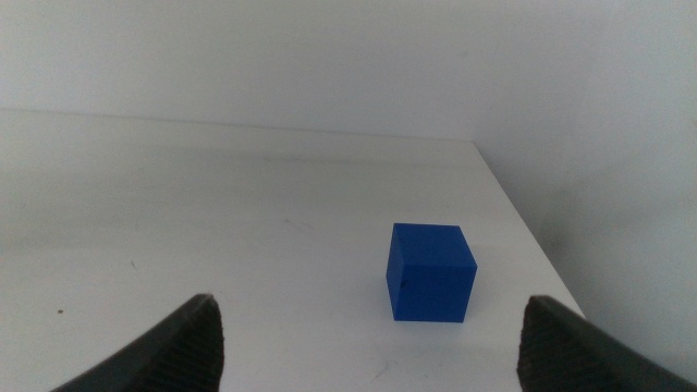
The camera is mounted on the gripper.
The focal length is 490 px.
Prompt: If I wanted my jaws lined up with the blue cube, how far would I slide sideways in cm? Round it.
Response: 5 centimeters right.

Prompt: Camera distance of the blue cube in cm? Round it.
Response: 32 centimeters.

